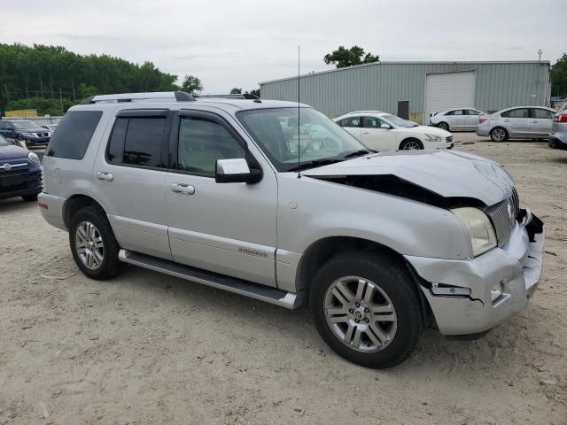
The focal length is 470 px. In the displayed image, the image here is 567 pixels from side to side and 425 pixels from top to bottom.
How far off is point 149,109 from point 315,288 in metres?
2.35

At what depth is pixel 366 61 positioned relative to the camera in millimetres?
63062

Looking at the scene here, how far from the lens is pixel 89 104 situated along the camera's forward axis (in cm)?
504

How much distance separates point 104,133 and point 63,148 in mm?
697

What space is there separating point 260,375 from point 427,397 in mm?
1086

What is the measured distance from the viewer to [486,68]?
3134 centimetres

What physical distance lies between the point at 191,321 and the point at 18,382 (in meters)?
1.33

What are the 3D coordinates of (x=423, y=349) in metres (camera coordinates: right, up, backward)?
(1.03, -1.01, -3.46)

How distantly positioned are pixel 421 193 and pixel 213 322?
2055 mm

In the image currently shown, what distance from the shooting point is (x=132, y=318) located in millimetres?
4121

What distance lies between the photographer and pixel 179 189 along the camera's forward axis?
3939mm

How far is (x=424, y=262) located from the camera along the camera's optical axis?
2.80m

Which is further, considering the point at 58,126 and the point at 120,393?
the point at 58,126

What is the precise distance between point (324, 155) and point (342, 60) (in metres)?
61.9

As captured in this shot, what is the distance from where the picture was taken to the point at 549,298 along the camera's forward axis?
4121 millimetres

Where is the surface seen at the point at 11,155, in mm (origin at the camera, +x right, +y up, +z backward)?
(-5074, 1068, -8766)

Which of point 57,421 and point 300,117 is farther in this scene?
point 300,117

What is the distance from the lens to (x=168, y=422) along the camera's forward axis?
9.02ft

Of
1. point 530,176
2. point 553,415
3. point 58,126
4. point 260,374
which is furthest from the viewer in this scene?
point 530,176

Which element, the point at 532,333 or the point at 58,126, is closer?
the point at 532,333

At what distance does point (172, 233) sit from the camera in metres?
4.08

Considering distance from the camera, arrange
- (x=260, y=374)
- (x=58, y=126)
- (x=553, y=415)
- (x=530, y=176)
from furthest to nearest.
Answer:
(x=530, y=176) > (x=58, y=126) > (x=260, y=374) > (x=553, y=415)

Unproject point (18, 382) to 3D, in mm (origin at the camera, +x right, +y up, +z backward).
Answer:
(-1803, -1159, -3188)
